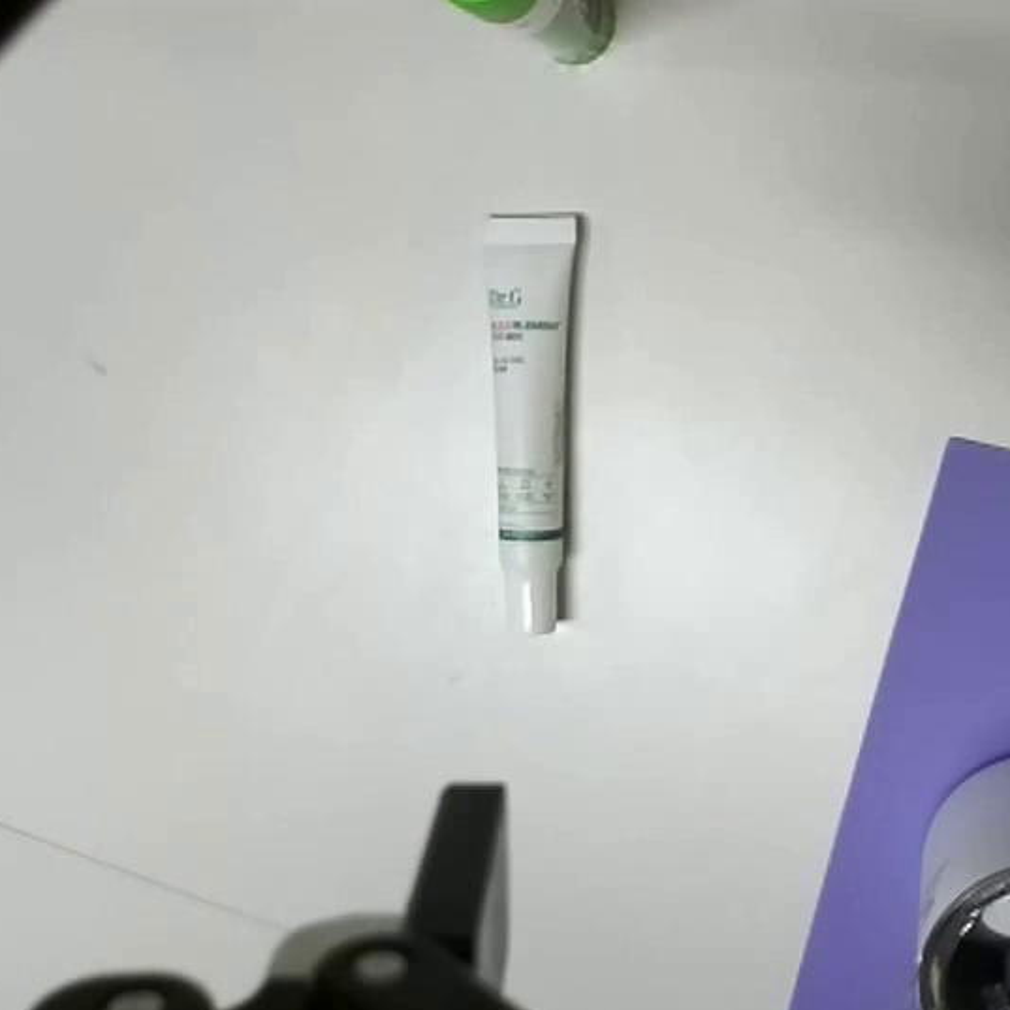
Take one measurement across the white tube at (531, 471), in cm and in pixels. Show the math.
Real size ≈ 14.2 cm
Opposite edges: (531, 217), (531, 632)
Size in pixels = 632 - 217 = 415 px
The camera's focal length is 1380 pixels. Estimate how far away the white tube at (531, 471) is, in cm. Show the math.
Distance = focal length × real size / size in pixels = 1380 × 14.2 / 415 = 47.2 cm
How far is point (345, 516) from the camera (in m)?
0.517
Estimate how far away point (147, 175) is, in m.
0.498
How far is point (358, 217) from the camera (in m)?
0.484
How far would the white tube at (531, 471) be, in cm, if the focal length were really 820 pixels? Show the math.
Distance = focal length × real size / size in pixels = 820 × 14.2 / 415 = 28.1 cm
